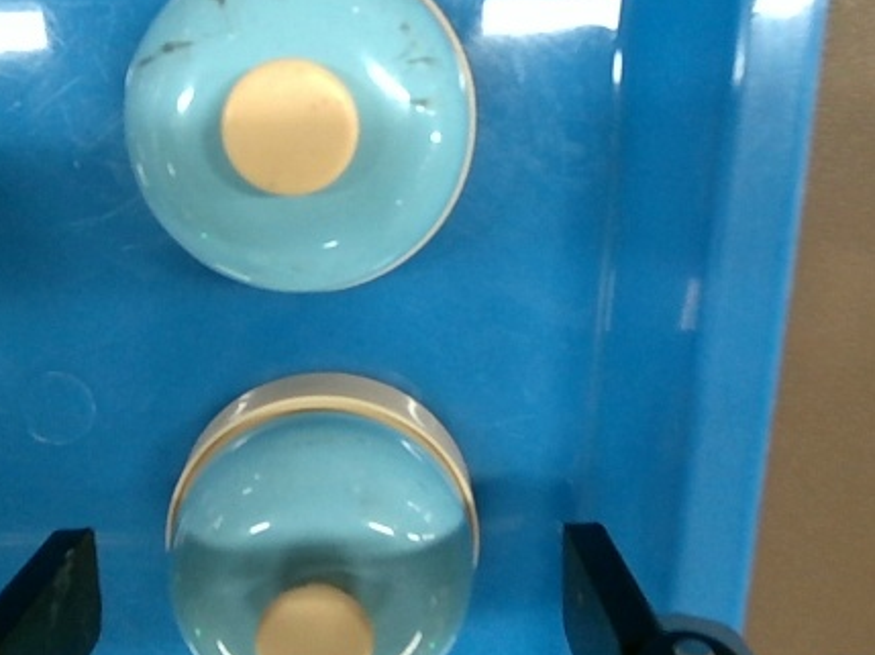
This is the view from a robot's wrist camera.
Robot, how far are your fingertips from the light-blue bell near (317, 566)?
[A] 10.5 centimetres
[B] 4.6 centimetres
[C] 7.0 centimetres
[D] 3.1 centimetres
[D] 3.1 centimetres
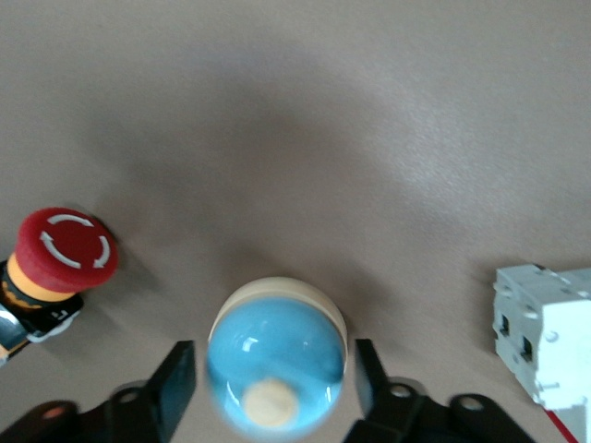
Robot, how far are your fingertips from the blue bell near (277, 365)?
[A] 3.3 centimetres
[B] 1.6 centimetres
[A] 3.3 centimetres
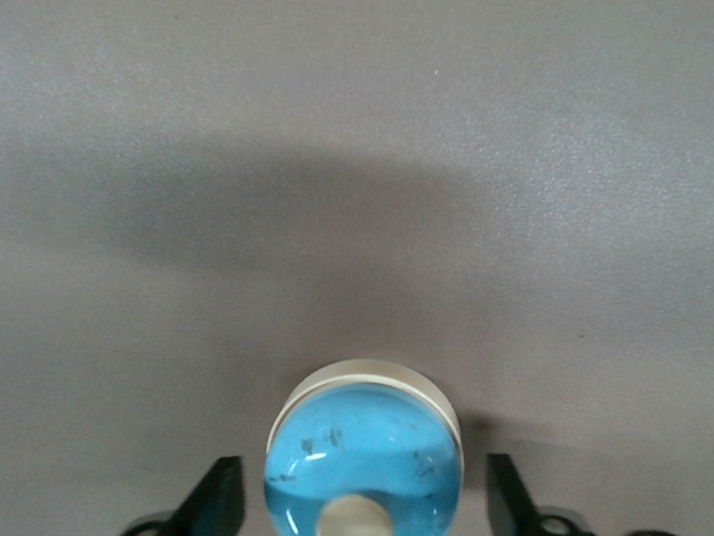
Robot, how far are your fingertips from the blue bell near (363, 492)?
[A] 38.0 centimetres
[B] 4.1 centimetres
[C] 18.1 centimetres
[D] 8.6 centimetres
[B] 4.1 centimetres
